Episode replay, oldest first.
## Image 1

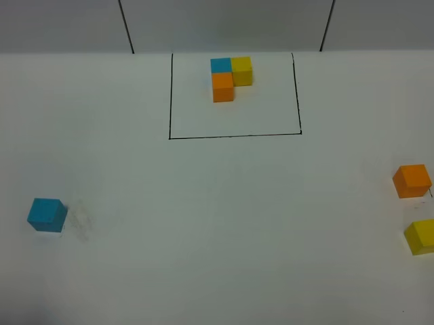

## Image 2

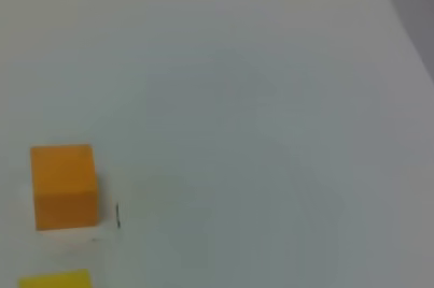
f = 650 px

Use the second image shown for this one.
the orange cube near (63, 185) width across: 0.040 m
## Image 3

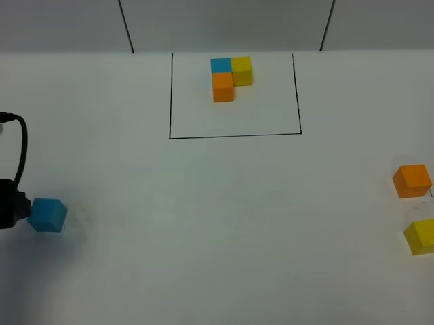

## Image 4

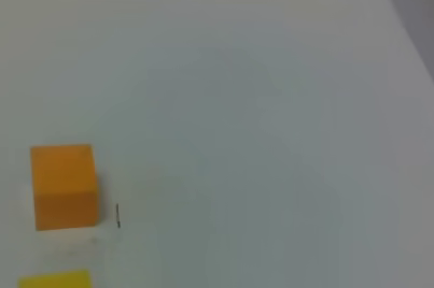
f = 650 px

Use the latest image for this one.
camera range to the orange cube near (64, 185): 0.416 m
